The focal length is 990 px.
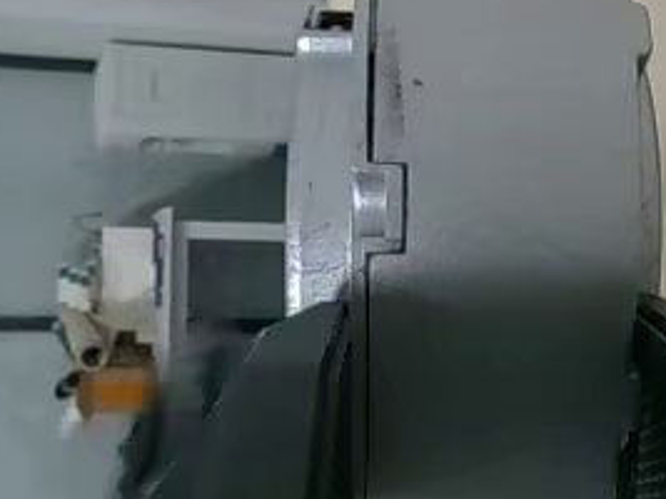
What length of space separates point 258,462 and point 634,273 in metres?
0.040

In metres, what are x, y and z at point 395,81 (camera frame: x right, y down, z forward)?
(0.006, -0.016, 0.094)

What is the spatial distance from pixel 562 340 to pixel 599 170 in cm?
1.6

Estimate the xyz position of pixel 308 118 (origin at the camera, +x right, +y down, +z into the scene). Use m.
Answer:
(-0.003, -0.014, 0.105)

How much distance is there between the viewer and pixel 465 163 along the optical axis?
0.298 feet

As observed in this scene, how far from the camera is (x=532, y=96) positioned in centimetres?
9.2

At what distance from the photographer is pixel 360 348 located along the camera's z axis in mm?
91

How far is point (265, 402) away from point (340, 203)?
3.1 cm

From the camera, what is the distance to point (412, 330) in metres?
0.091

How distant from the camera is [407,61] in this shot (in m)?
0.095

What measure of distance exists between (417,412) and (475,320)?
1.0 cm

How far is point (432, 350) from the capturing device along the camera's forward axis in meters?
0.091

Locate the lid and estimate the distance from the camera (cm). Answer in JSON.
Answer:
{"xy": [335, 158], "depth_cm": 10.1}

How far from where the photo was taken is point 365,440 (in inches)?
3.70

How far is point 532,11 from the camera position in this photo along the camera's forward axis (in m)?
0.096
